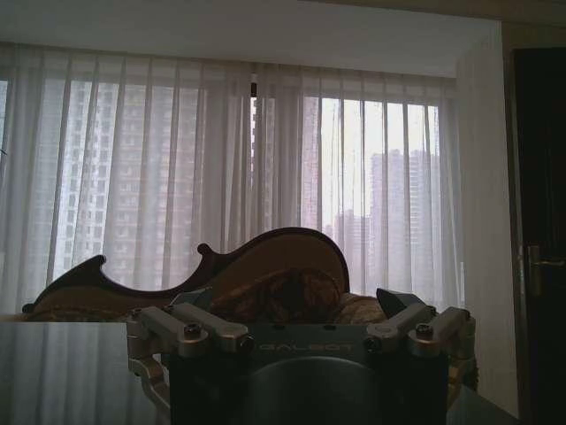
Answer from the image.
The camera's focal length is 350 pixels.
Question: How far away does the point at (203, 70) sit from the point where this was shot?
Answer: Roughly 2.587m.

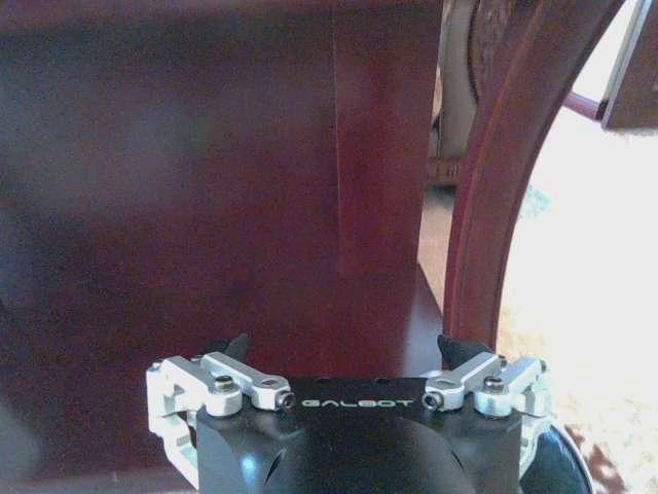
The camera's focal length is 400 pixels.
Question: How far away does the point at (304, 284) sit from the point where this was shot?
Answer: Roughly 0.795m.

